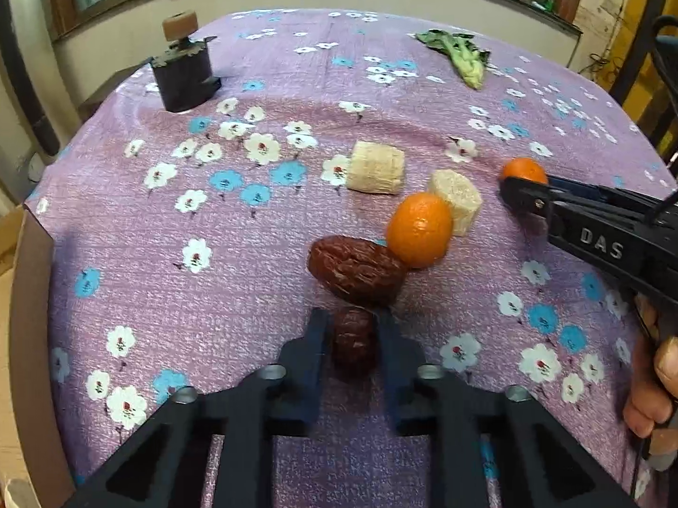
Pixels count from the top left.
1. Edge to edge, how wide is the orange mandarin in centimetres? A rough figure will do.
3
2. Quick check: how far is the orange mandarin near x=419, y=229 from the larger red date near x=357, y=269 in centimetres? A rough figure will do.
3
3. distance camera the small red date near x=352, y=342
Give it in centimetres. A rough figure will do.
11
